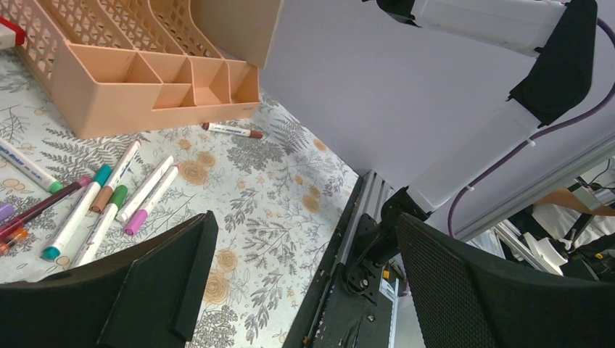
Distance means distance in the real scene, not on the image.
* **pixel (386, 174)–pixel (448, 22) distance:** 470 millimeters.
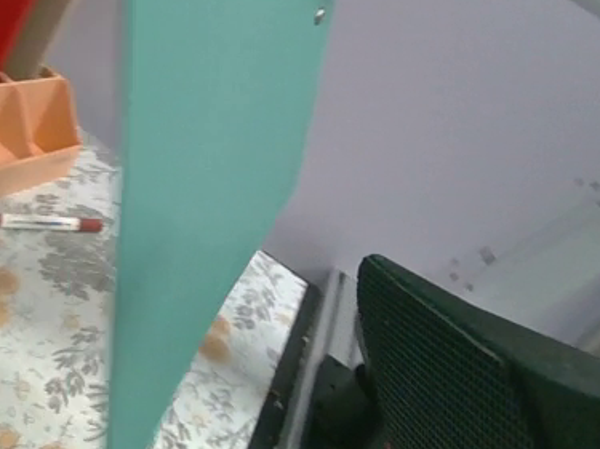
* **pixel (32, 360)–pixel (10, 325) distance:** 36 millimeters.
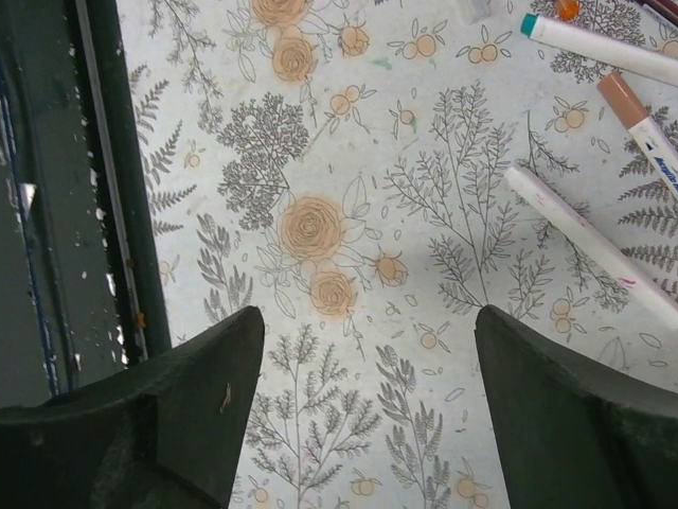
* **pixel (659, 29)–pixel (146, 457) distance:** 302 millimeters.
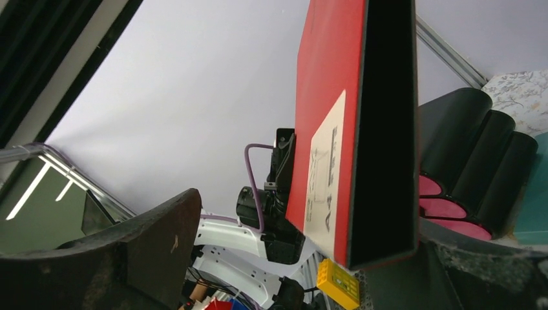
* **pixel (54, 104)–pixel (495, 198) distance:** 2727 millimeters.
